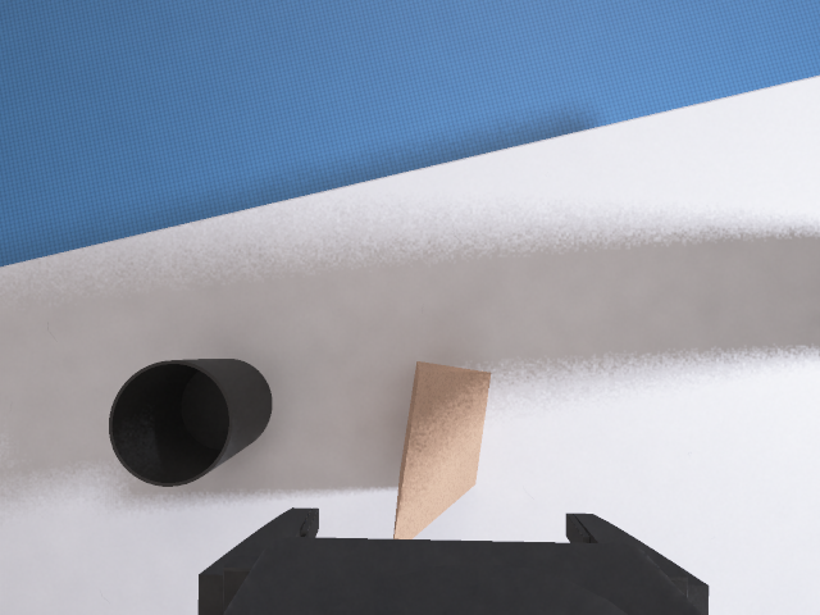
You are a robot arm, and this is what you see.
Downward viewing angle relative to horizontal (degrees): 85
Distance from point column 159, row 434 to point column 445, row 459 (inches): 7
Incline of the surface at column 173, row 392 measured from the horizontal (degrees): 89
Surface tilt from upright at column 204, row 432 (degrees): 90
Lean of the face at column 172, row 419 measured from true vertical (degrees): 1
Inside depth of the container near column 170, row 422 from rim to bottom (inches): 3
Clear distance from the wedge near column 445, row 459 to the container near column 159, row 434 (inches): 4
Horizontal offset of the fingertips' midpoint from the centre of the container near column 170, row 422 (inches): 6
